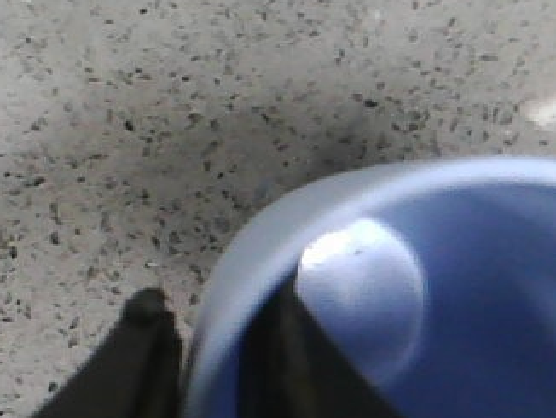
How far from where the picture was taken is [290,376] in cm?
9.4

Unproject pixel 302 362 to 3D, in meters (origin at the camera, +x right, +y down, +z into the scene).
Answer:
(0.003, 0.017, 0.096)

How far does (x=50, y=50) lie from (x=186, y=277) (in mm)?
67

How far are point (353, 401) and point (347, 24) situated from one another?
0.140m

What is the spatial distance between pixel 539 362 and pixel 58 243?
11.3 cm

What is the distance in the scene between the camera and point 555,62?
0.706ft

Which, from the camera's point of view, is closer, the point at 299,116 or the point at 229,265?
the point at 229,265

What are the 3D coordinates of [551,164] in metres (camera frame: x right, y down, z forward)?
(0.038, -0.006, 0.119)

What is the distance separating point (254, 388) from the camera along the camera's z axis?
0.110 meters

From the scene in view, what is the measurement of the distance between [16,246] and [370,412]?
13.7 cm

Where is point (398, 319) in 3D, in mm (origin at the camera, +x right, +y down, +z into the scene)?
(28, 26, 202)

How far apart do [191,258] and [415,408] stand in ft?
0.204

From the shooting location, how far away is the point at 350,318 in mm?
201

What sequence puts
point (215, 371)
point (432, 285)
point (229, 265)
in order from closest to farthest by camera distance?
point (215, 371)
point (229, 265)
point (432, 285)

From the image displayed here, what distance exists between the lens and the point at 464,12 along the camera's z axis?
0.214 m

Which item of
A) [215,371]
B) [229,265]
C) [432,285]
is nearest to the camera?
[215,371]

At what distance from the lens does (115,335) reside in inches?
4.13

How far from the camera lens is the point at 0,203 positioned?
0.203 metres

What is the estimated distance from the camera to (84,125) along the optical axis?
0.206 meters

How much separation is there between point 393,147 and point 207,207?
1.92 inches

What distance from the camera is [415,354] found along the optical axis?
19.9 cm

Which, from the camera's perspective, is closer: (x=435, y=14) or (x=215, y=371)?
(x=215, y=371)
